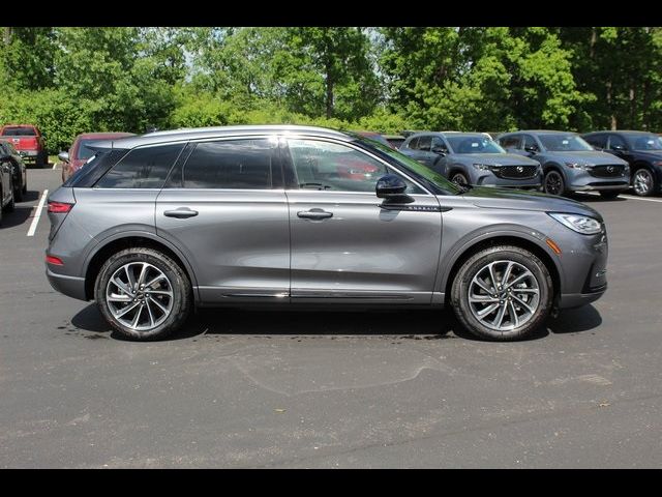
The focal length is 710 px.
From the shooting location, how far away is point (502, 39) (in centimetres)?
4059

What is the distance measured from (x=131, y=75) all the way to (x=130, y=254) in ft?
111

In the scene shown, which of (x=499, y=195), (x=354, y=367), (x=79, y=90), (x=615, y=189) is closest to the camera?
(x=354, y=367)

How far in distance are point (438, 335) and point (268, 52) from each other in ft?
234

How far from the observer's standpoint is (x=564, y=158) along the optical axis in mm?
16469

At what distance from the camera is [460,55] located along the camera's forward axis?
44312 millimetres

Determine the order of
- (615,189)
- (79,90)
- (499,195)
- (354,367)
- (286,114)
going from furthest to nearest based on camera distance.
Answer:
1. (286,114)
2. (79,90)
3. (615,189)
4. (499,195)
5. (354,367)

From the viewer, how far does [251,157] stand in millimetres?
5723

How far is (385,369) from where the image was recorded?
497 centimetres

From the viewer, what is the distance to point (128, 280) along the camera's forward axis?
568 centimetres

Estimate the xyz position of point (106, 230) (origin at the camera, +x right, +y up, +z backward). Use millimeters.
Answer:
(-1784, 144, -5621)

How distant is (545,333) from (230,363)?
2600 millimetres

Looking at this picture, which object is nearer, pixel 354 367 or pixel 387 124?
pixel 354 367

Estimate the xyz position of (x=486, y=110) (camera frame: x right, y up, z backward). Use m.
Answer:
(8.81, 7.81, -40.09)

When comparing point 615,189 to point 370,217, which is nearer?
point 370,217

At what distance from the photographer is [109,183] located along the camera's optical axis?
5801 millimetres

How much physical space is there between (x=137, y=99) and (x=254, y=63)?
31.0 m

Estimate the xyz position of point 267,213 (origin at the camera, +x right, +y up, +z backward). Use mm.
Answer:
(-496, 270, -5531)

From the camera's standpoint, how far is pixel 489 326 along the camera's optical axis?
18.3 feet

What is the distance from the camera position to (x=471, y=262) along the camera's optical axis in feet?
18.2

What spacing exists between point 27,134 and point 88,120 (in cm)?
652

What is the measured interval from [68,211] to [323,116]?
140 ft
